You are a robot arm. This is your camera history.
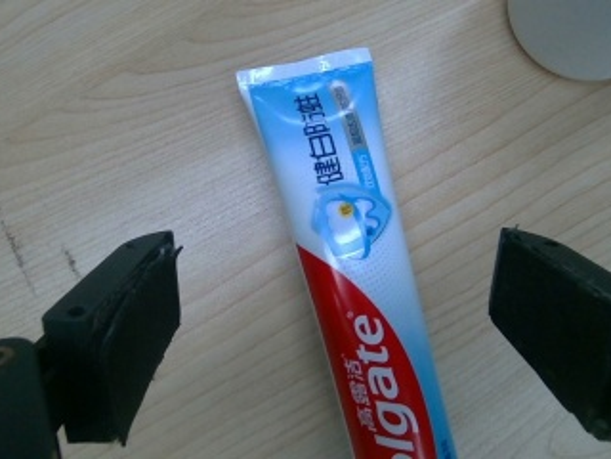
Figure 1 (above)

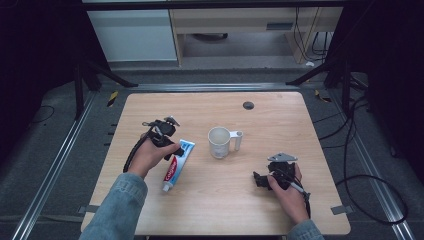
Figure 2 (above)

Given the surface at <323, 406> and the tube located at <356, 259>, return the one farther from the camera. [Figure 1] It's the surface at <323, 406>.
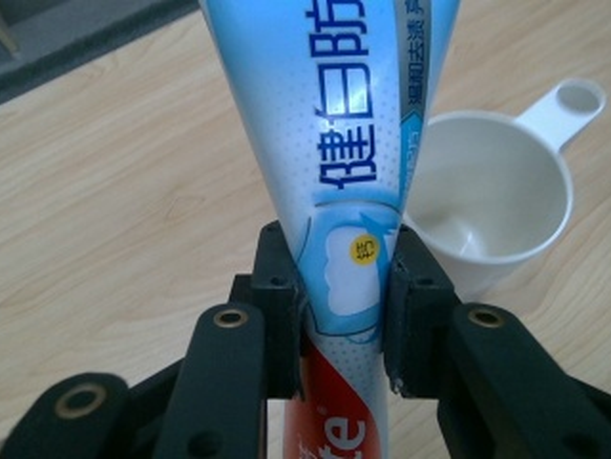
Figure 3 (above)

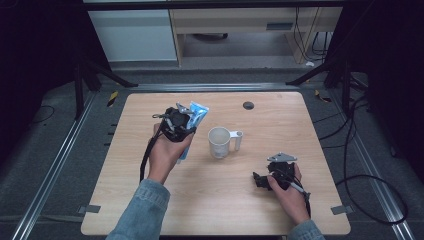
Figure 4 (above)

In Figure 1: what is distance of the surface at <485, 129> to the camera The depth is 7.2 in.
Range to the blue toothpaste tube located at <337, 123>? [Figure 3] That's 3.1 in.
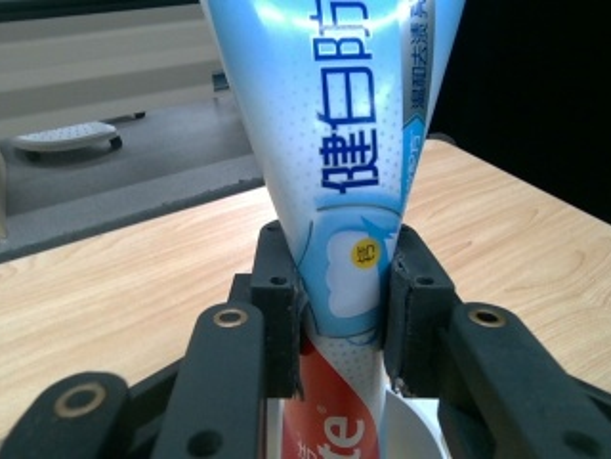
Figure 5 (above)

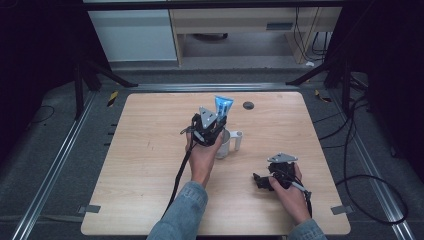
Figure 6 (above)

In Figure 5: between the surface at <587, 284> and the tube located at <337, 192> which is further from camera The surface at <587, 284> sits farther back.
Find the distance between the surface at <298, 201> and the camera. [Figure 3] Looks like 3.2 in.
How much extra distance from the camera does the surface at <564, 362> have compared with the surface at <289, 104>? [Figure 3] It's 6.4 in deeper.
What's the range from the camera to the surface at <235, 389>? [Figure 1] Somewhere near 6.9 in.
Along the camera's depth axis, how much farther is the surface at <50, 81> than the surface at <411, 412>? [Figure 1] Roughly 1.4 in.
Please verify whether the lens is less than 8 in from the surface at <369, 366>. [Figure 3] yes
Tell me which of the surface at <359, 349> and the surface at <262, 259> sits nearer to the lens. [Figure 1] The surface at <359, 349>.
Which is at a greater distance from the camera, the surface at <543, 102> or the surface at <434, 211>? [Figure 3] The surface at <434, 211> lies farther out.
